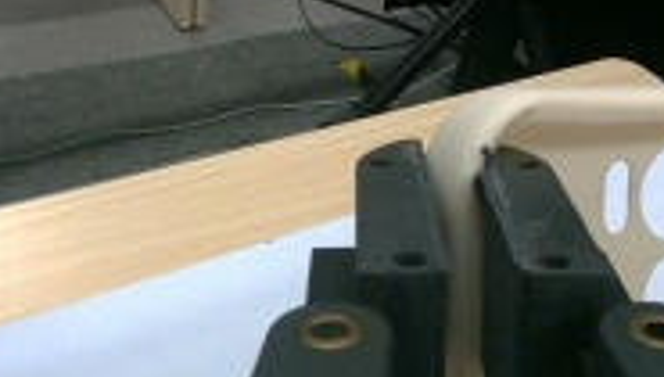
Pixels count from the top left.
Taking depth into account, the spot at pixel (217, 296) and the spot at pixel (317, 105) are 126.7cm apart.
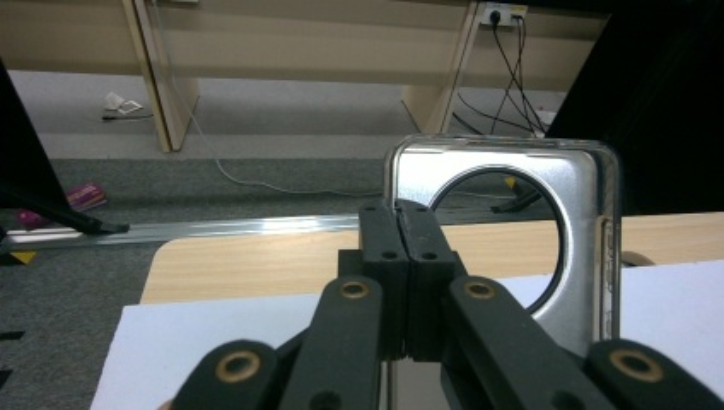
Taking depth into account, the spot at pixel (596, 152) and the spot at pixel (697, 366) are 33.4cm apart.
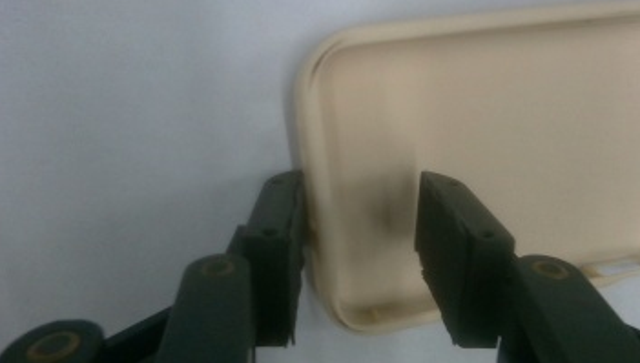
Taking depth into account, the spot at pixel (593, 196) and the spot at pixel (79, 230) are 15.7cm apart.
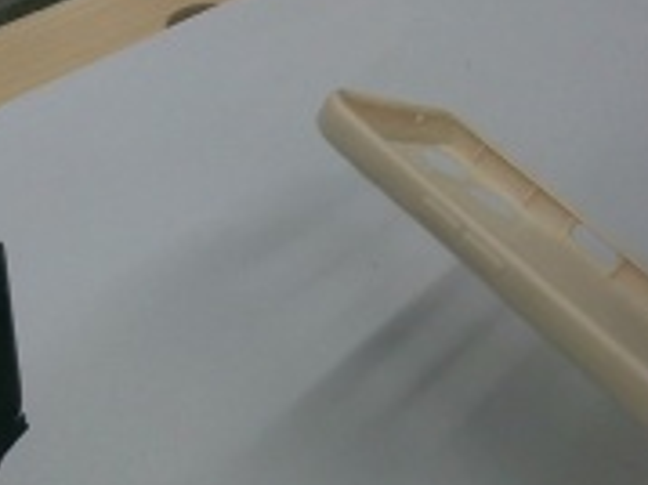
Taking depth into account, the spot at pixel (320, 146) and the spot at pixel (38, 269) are 14.3cm apart.
